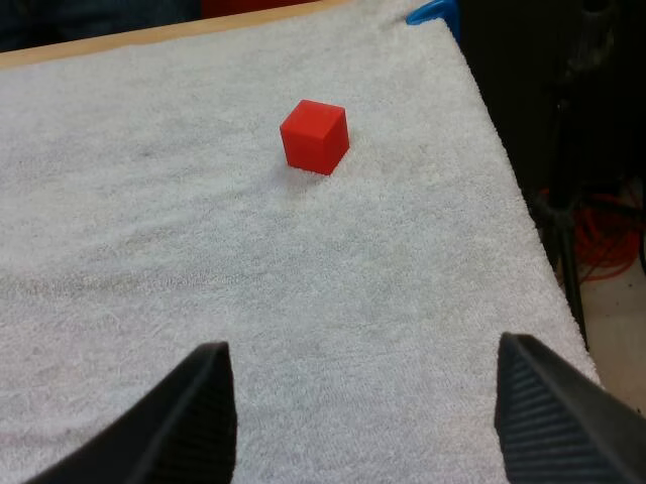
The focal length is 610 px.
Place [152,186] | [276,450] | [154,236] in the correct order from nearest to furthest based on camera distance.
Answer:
[276,450] < [154,236] < [152,186]

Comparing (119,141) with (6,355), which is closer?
(6,355)

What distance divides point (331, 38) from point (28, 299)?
385 millimetres

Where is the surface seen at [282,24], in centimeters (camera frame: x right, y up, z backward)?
(-5.2, 24.4, -66.5)

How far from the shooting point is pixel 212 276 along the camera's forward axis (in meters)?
0.438

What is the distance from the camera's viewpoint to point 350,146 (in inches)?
20.34

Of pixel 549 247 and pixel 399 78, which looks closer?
pixel 399 78

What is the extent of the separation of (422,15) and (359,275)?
34.5 cm

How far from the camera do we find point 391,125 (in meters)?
0.529

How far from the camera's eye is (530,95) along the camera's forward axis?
1172 mm

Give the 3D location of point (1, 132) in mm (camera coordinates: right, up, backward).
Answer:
(-312, 113, -587)

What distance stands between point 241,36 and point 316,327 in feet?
1.279

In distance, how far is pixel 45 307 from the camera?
43.5 centimetres

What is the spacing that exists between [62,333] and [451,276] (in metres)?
0.266

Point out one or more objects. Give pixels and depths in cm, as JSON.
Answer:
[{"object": "red cube", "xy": [314, 135], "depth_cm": 47.2}]

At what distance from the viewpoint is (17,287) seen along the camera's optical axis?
0.450 meters

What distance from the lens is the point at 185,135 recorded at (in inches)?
21.72

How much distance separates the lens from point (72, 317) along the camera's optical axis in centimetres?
42.7
